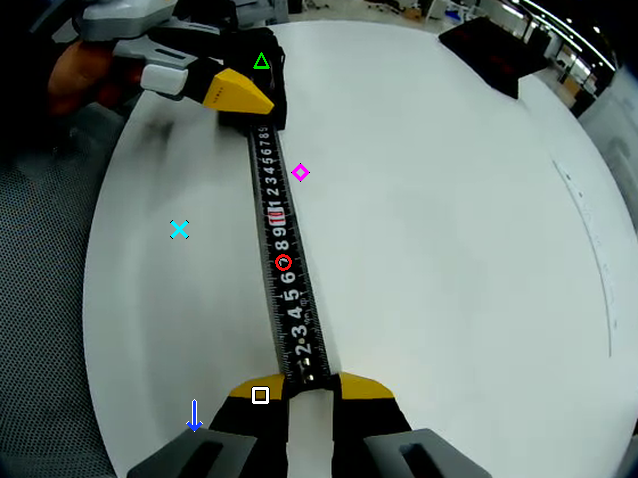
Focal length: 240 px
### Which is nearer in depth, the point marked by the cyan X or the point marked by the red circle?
the point marked by the red circle

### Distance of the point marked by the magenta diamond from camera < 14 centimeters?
no

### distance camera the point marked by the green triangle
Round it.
around 16 centimeters

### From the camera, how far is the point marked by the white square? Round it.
around 8 centimeters

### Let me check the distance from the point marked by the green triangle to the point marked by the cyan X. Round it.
around 15 centimeters

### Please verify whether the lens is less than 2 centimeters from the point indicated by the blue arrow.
no

